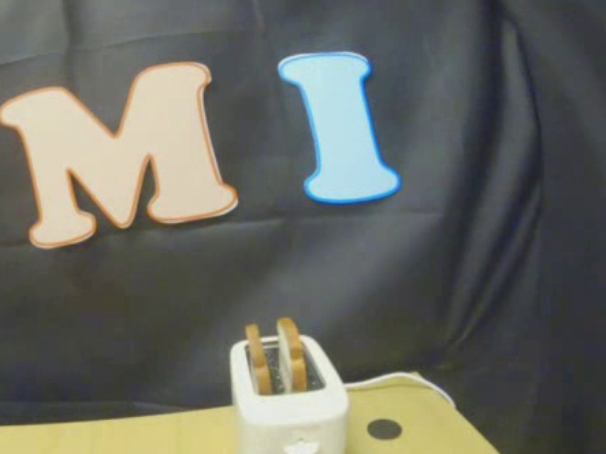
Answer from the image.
- the white toaster at x=292, y=423 vs the spot at pixel x=200, y=260 nearer camera: the white toaster at x=292, y=423
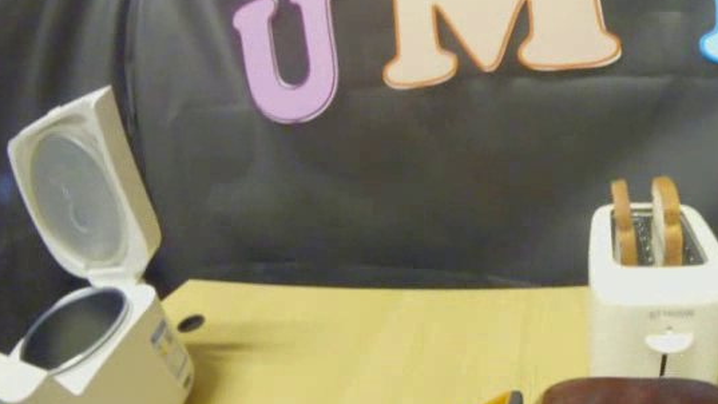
- the spot at pixel x=451, y=300 vs the spot at pixel x=285, y=2 nearer camera: the spot at pixel x=451, y=300
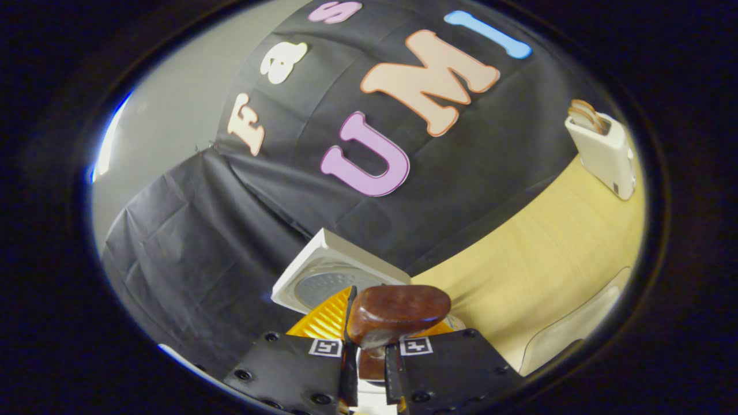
- the spoon at x=398, y=314 vs the spot at pixel x=346, y=100 nearer camera: the spoon at x=398, y=314
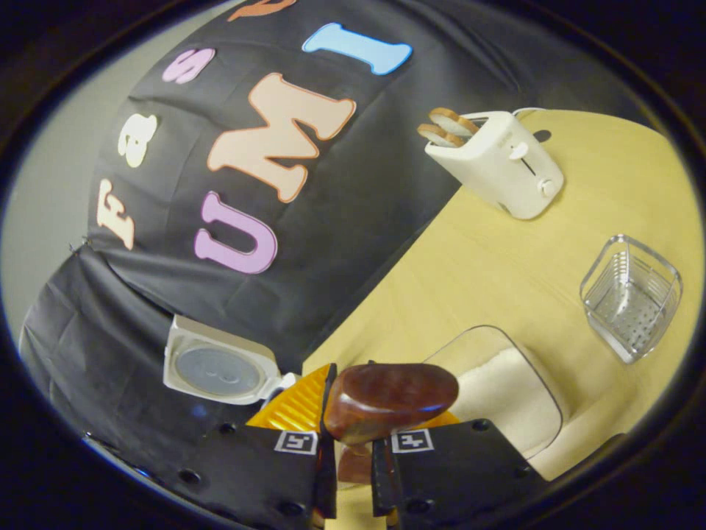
- the spot at pixel x=316, y=286 vs the toaster at x=496, y=163 nearer camera: the toaster at x=496, y=163
